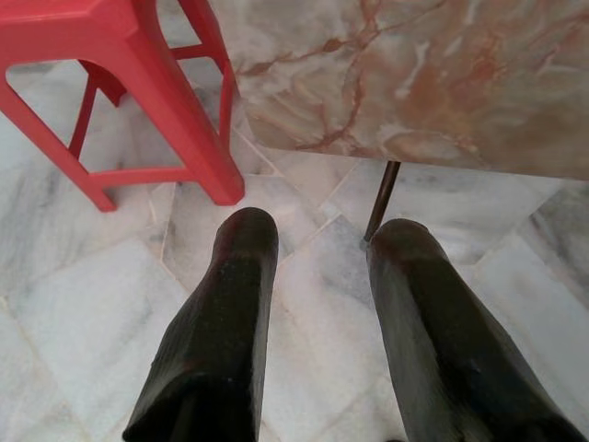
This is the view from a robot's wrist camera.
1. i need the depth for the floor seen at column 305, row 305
About 0.718 metres from the camera.
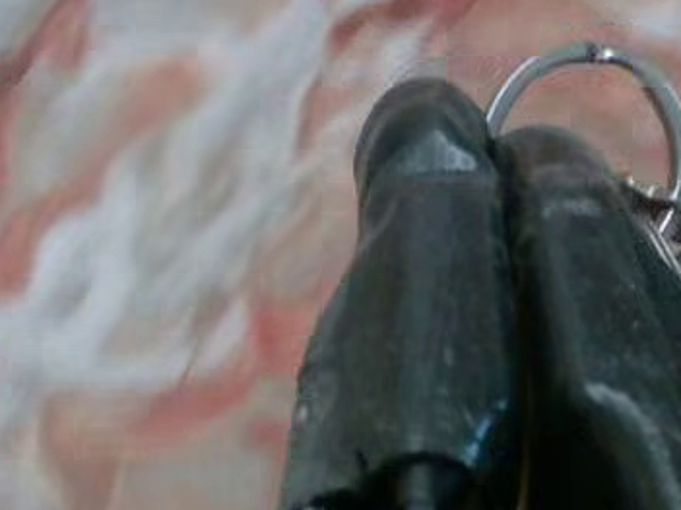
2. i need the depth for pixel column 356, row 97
About 0.245 metres from the camera.
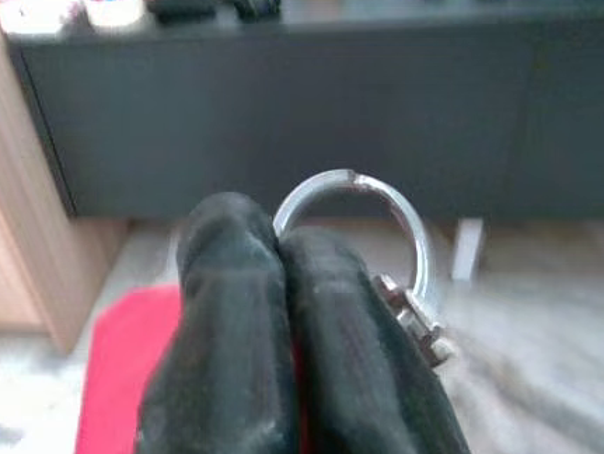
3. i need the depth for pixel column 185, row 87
About 0.896 metres from the camera.
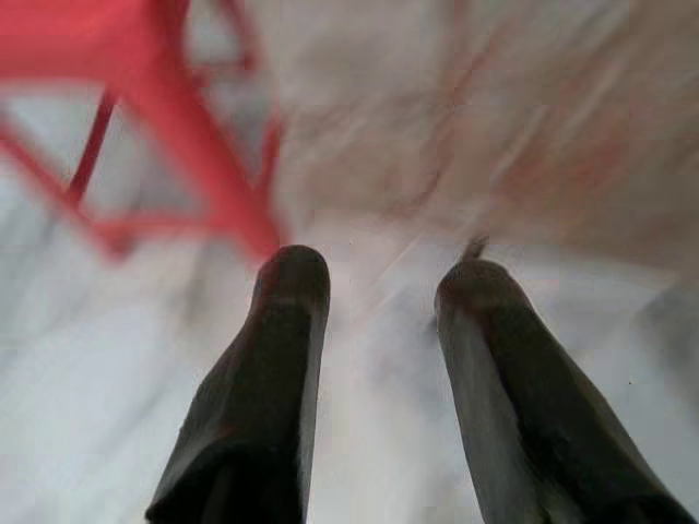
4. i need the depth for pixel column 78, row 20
About 0.394 metres from the camera.
